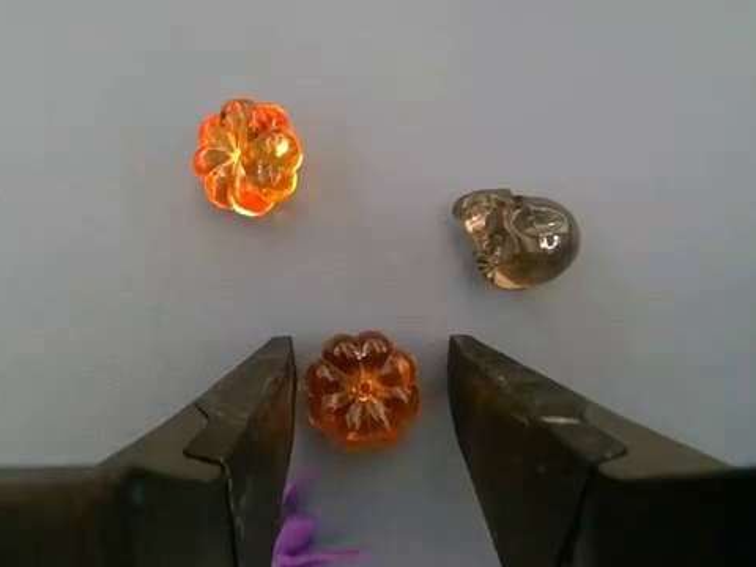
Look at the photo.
- distance from camera to the grey skull (m): 0.099
- the orange pumpkin physical width (m): 0.022
- the grey skull_width (m): 0.021
- viewer distance to the orange pumpkin (m): 0.100
- straight-line distance the grey skull at pixel [517, 238] to the orange pumpkin at pixel [363, 388] (m): 0.042
